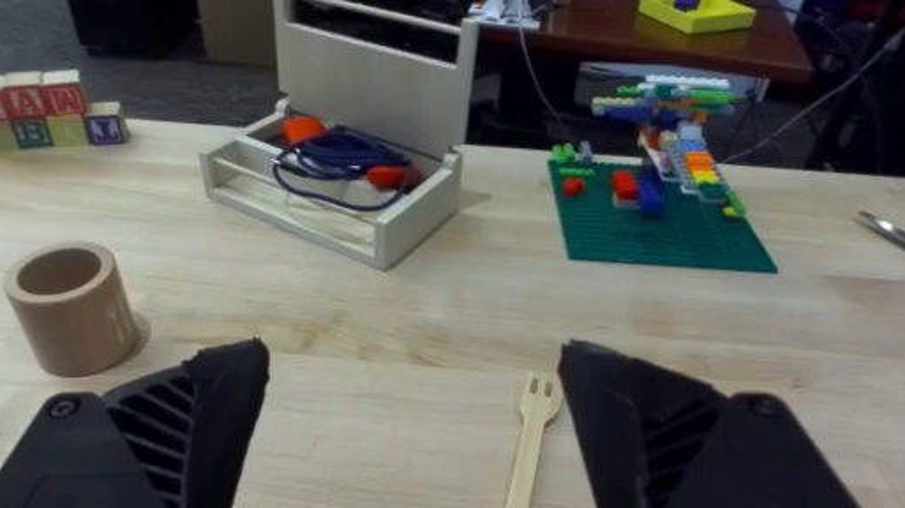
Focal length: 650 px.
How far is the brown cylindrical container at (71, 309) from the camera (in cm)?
38.8
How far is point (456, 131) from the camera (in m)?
0.50
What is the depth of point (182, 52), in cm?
318.6
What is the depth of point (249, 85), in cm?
290.4
